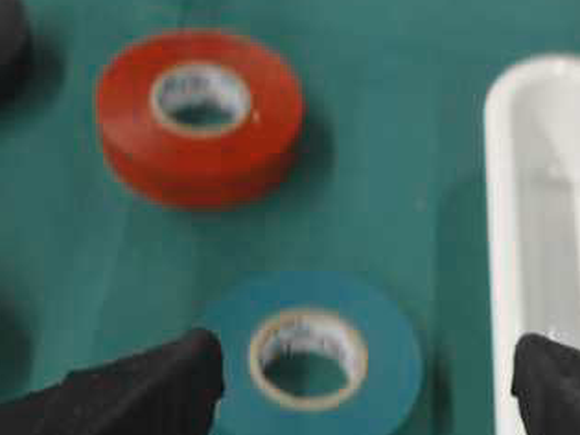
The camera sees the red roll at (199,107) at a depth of 17.5 inches.
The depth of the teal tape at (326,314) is 15.1 inches.
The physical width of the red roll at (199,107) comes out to 2.8 inches.
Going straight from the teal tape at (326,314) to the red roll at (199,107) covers 4.4 inches.
